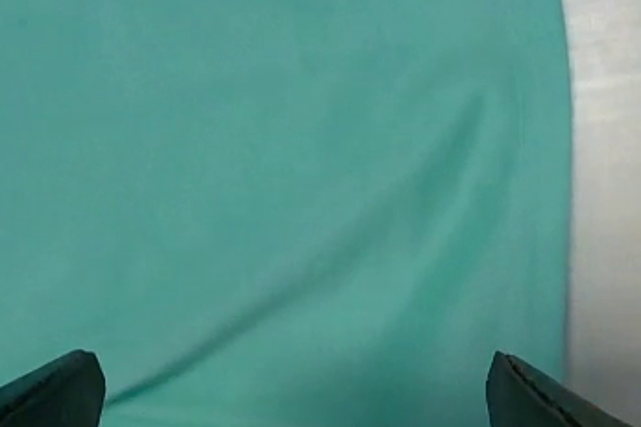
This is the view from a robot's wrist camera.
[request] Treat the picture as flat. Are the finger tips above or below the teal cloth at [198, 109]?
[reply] below
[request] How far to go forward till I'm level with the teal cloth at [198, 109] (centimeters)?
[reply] 12.1 centimetres
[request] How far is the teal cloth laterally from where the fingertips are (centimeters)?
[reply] left: 3.7 centimetres
